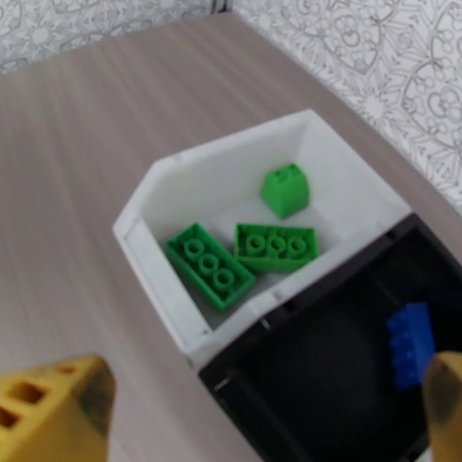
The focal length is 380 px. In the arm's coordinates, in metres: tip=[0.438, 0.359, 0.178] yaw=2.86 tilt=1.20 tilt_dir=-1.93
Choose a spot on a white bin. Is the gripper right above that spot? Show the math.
White bin: at (155, 182)
Going straight down, the gripper lands at: (235, 426)
Offset right in the picture ≈ -0.065 m
Offset up in the picture ≈ 0.145 m
Picture right, in the arm's axes = (cos(yaw), sin(yaw)) = (cos(2.86), sin(2.86)) = (-0.961, 0.278)
Picture up, in the arm's axes = (-sin(yaw), cos(yaw)) = (-0.278, -0.961)
Move = offset right · picture right + offset up · picture up = -0.065 · (-0.961, 0.278) + 0.145 · (-0.278, -0.961) = (0.022, -0.157) m
New position = tip + move = (0.438, 0.359) + (0.022, -0.157) = (0.460, 0.202) m
Distance to move = √(0.022² + (-0.157)²) = 0.159 m
Lined up (within 0.02 m)? 0.159 ≥ 0.02, so no
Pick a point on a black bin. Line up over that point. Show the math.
Black bin: at (330, 370)
Going straight down, the gripper lands at: (235, 426)
Offset right in the picture ≈ 0.071 m
Offset up in the picture ≈ 0.047 m
Picture right, in the arm's axes = (cos(yaw), sin(yaw)) = (cos(2.86), sin(2.86)) = (-0.961, 0.278)
Picture up, in the arm's axes = (-sin(yaw), cos(yaw)) = (-0.278, -0.961)
Move = offset right · picture right + offset up · picture up = 0.071 · (-0.961, 0.278) + 0.047 · (-0.278, -0.961) = (-0.081, -0.025) m
New position = tip + move = (0.438, 0.359) + (-0.081, -0.025) = (0.357, 0.334) m
Distance to move = √((-0.081)² + (-0.025)²) = 0.085 m
Lined up before moving (within 0.02 m)? 0.085 ≥ 0.02, so no
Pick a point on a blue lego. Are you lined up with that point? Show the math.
Blue lego: at (410, 344)
Going straight down, the gripper lands at: (235, 426)
Offset right in the picture ≈ 0.125 m
Offset up in the picture ≈ 0.057 m
Picture right, in the arm's axes = (cos(yaw), sin(yaw)) = (cos(2.86), sin(2.86)) = (-0.961, 0.278)
Picture up, in the arm's axes = (-sin(yaw), cos(yaw)) = (-0.278, -0.961)
Move = offset right · picture right + offset up · picture up = 0.125 · (-0.961, 0.278) + 0.057 · (-0.278, -0.961) = (-0.136, -0.020) m
New position = tip + move = (0.438, 0.359) + (-0.136, -0.020) = (0.302, 0.339) m
Distance to move = √((-0.136)² + (-0.020)²) = 0.137 m
Lined up (within 0.02 m)? 0.137 ≥ 0.02, so no
